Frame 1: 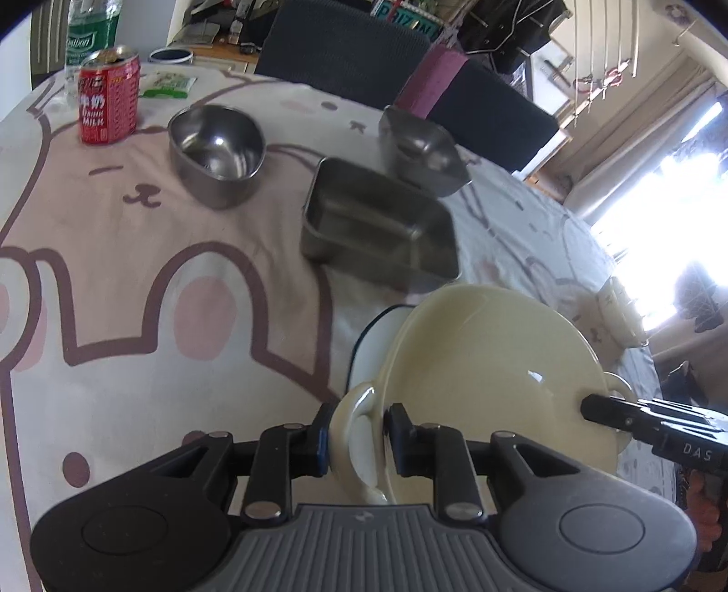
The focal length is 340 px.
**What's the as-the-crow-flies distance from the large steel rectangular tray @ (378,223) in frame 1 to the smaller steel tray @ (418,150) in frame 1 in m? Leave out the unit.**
0.203

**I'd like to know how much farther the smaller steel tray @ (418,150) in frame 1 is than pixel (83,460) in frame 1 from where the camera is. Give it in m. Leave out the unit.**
0.297

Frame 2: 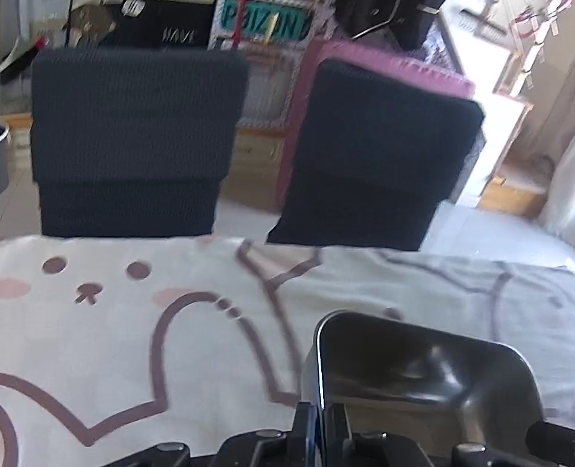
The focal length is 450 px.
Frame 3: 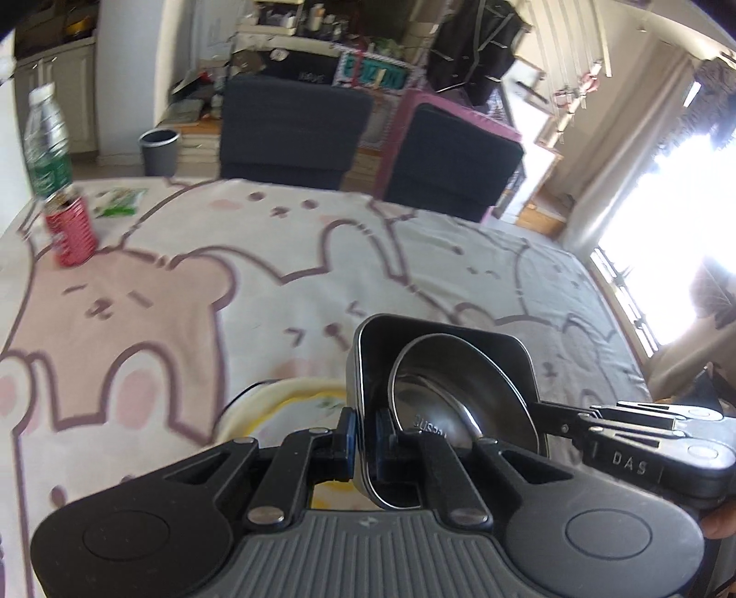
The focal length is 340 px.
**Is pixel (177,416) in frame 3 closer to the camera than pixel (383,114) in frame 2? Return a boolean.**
True

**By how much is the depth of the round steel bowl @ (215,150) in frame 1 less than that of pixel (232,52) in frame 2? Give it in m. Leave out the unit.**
0.495

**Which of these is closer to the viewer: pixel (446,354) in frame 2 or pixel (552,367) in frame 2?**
pixel (446,354) in frame 2

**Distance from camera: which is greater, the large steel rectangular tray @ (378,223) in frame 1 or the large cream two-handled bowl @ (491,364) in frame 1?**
large steel rectangular tray

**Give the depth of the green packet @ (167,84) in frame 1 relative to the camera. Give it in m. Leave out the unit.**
0.289

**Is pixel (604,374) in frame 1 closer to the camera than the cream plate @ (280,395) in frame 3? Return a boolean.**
True

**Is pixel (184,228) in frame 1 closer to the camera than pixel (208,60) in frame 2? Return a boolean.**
True

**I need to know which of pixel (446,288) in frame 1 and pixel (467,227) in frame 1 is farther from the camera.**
pixel (467,227) in frame 1

